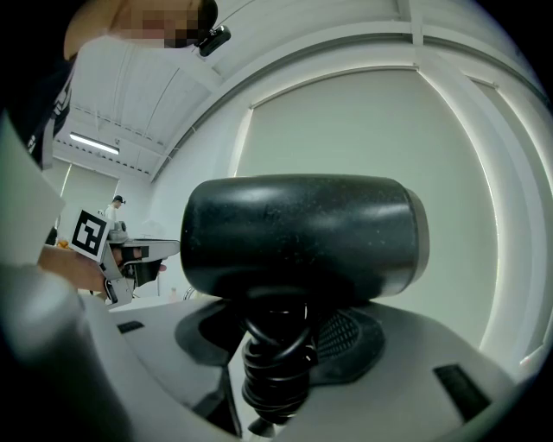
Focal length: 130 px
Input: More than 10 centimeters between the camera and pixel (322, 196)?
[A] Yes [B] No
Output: B
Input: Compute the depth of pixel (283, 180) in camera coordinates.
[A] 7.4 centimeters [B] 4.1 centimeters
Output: A
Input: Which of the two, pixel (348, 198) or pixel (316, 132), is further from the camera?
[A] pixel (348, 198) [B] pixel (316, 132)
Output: B
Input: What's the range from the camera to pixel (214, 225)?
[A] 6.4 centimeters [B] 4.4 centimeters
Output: A
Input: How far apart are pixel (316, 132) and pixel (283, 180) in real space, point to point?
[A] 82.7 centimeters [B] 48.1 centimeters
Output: A
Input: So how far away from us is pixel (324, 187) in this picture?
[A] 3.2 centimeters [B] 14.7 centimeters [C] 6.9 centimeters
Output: C
